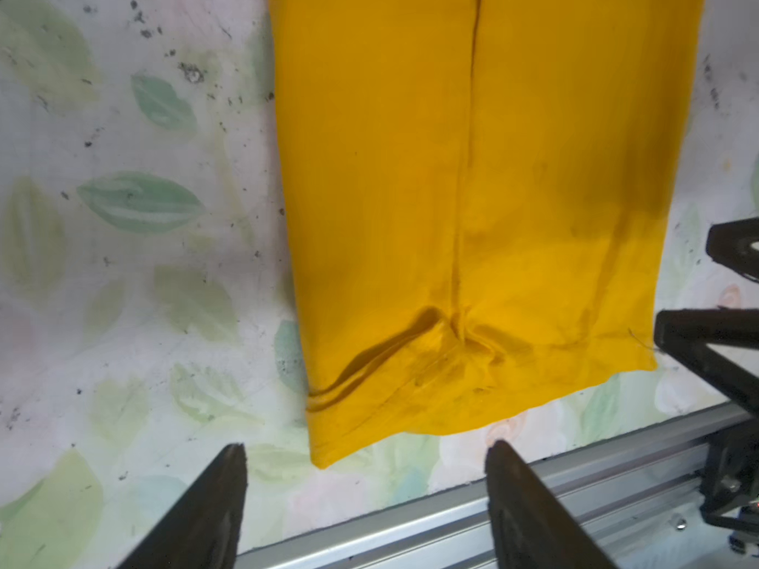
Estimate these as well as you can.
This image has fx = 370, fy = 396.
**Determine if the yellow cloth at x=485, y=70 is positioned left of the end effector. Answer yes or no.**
no

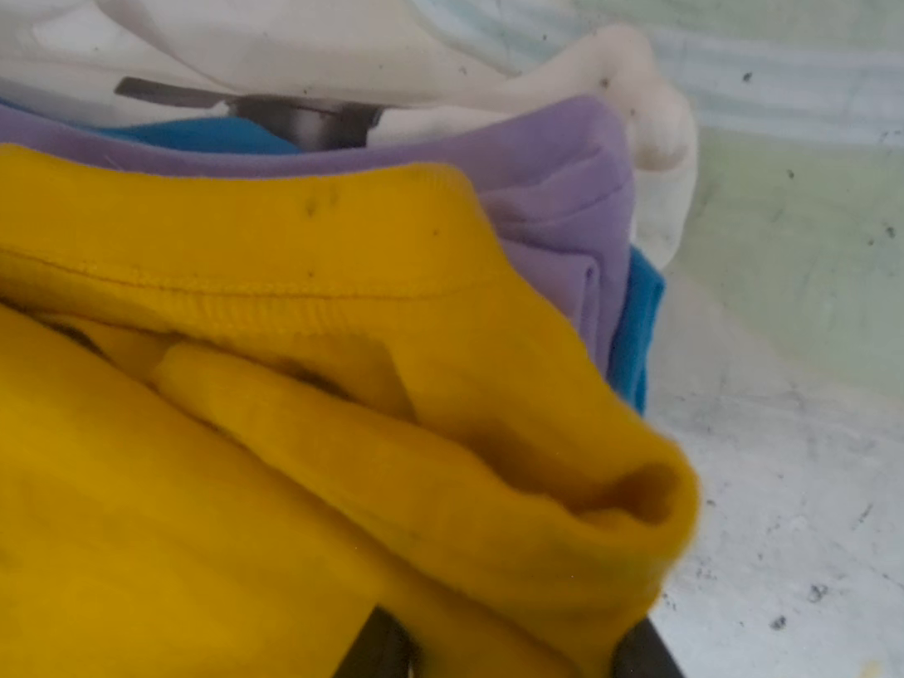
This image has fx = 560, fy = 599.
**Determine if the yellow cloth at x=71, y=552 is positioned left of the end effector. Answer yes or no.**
yes

